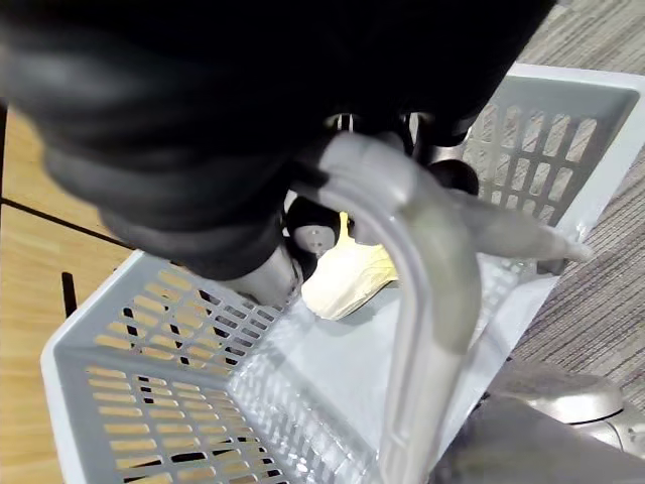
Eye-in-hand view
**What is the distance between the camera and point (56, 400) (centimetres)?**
21.1

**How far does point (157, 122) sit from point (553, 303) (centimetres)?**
65.1

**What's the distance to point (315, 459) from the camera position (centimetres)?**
29.1

